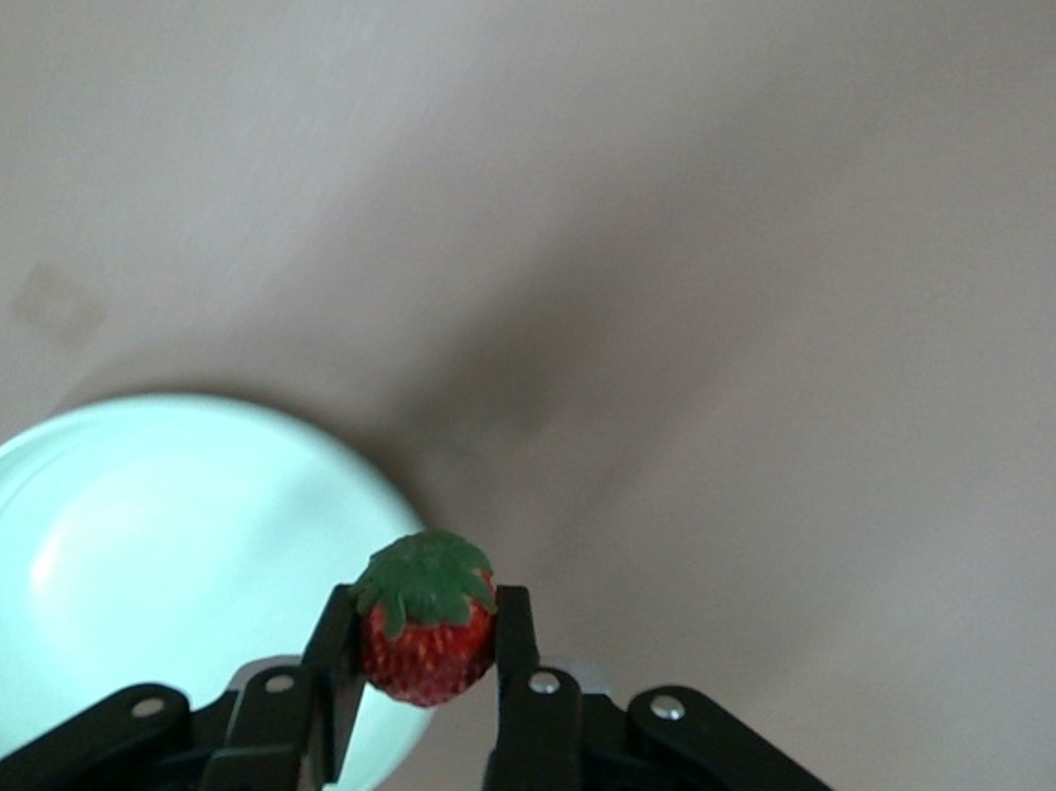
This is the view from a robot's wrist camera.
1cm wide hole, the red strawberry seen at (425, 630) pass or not No.
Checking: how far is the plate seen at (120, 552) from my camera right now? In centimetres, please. 27.6cm.
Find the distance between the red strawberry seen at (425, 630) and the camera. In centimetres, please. 14.0cm.
